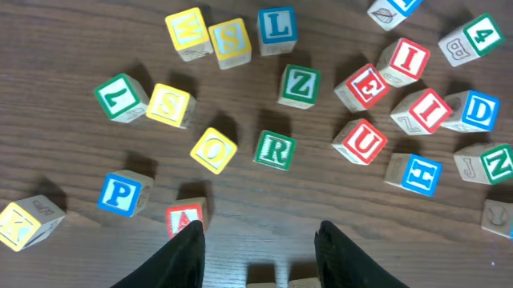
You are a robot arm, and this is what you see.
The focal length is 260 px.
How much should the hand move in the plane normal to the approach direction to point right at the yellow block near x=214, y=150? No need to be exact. left: 4 cm; down: 3 cm
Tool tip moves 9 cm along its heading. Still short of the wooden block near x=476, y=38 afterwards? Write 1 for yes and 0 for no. 1
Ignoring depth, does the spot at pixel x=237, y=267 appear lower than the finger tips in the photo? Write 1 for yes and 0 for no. 1
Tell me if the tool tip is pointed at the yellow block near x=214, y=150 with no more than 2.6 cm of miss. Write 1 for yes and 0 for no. 0
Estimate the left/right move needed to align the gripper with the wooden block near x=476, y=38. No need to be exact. right: 19 cm
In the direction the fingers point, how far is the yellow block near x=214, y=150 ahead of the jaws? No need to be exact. 12 cm
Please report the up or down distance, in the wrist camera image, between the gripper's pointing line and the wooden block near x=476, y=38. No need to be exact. up: 6 cm
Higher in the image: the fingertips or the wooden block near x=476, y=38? the wooden block near x=476, y=38
